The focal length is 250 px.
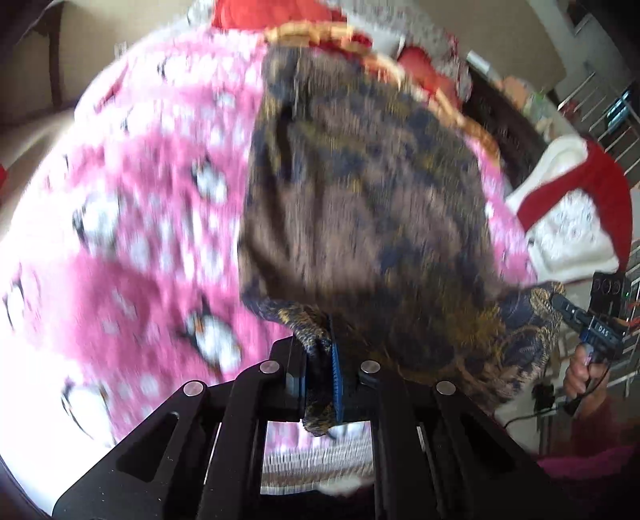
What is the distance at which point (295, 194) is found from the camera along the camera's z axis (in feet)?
0.756

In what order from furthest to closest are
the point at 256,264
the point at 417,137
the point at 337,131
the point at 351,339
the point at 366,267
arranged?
1. the point at 417,137
2. the point at 337,131
3. the point at 366,267
4. the point at 256,264
5. the point at 351,339

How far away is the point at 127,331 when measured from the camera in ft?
0.406

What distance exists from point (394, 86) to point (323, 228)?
0.405 m

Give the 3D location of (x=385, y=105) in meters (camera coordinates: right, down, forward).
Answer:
(0.112, -0.253, 0.327)

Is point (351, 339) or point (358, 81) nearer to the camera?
point (351, 339)

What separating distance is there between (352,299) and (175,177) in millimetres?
195

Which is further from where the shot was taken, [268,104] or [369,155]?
[369,155]

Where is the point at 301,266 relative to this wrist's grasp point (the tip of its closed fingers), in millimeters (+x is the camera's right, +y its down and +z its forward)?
(-12, -31, 74)

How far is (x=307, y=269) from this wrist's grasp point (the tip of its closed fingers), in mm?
81

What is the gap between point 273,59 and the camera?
26.6 cm

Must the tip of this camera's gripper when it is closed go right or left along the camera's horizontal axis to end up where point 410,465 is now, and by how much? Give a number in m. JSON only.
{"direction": "right", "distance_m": 0.022}

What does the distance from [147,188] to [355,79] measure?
0.335 m

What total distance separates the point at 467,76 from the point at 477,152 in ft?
2.303

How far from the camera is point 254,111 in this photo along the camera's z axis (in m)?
0.265

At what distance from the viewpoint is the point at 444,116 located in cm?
48.9

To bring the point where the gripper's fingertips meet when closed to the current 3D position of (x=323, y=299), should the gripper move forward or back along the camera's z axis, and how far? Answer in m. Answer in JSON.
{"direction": "forward", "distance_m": 0.073}

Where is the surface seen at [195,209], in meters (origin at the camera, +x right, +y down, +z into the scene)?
(-0.104, -0.045, 0.189)

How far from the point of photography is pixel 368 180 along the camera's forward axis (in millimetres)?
285

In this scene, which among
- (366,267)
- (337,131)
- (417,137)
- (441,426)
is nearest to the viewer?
(441,426)

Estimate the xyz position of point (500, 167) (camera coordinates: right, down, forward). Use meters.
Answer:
(0.627, -0.324, 0.618)

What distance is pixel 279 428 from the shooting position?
0.149 meters

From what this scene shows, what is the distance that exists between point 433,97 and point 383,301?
618 mm

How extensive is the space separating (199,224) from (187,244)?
21 millimetres

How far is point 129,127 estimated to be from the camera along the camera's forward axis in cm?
17.9

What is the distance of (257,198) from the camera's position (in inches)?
8.25

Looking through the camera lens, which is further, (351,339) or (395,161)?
(395,161)
